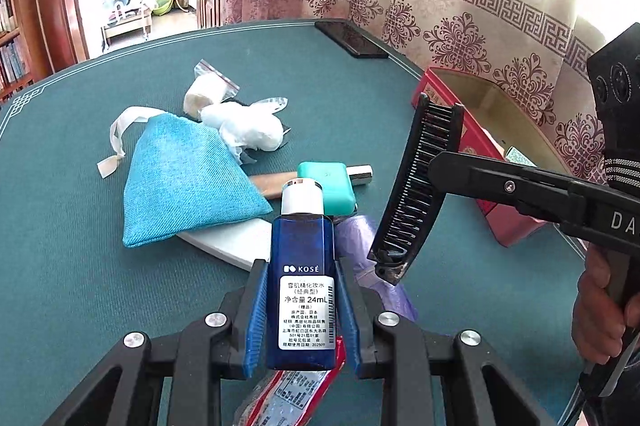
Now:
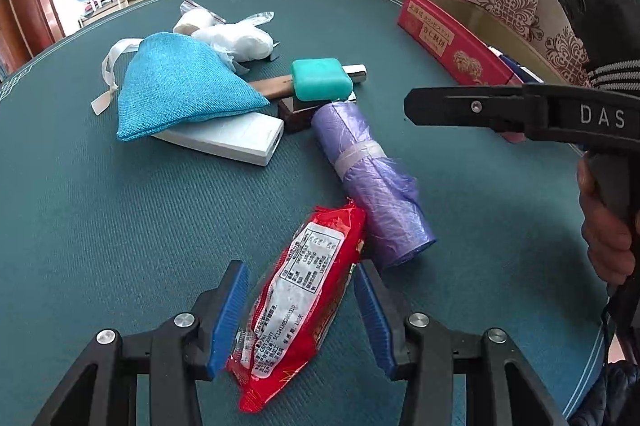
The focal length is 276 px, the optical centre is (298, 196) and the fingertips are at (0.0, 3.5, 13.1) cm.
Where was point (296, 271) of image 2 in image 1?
[289, 391]
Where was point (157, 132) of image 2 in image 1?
[161, 238]
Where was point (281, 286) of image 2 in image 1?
[275, 402]
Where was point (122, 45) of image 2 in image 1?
[132, 115]
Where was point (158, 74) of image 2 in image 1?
[165, 175]
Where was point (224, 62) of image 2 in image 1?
[232, 155]
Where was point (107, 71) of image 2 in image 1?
[115, 136]
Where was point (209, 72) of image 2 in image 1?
[215, 176]
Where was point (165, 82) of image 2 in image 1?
[171, 187]
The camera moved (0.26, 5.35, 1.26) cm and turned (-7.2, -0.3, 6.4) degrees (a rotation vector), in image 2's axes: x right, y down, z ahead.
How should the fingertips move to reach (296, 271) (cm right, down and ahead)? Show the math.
In image 1: (289, 391)
Lens distortion: too large to triangulate
Depth ≈ 11.5 cm
Right of the camera = (x - centre x) · depth / focal length = (296 - 298) · 11.5 / 276 = -0.1 cm
Down from the camera = (y - centre y) · depth / focal length = (271 - 196) · 11.5 / 276 = 3.1 cm
Offset = (right, down, depth) - fingertips = (-0.1, 3.1, 11.5) - (0.0, 3.5, 13.1) = (-0.1, -0.4, -1.6) cm
Between the fingers? yes
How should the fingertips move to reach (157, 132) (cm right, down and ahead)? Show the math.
In image 1: (161, 238)
Lens distortion: too large to triangulate
Depth ≈ 14.4 cm
Right of the camera ≈ -8.3 cm
Down from the camera ≈ -3.8 cm
Offset = (right, down, depth) - fingertips = (-8.3, -3.8, 14.4) - (0.0, 3.5, 13.1) = (-8.3, -7.3, 1.3) cm
Between the fingers? no
